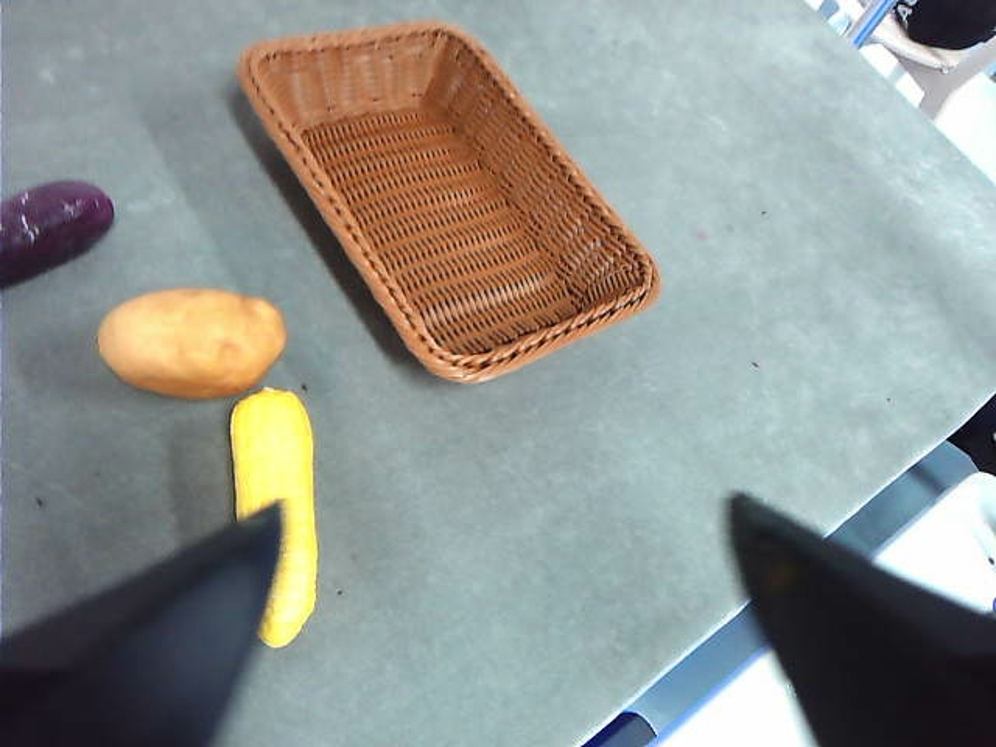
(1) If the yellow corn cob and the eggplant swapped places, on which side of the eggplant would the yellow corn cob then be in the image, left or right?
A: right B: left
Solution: B
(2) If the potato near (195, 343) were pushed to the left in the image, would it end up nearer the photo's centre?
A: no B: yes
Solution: A
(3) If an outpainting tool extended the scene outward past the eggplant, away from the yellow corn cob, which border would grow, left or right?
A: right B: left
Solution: B
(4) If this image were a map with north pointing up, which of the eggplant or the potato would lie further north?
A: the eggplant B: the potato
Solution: A
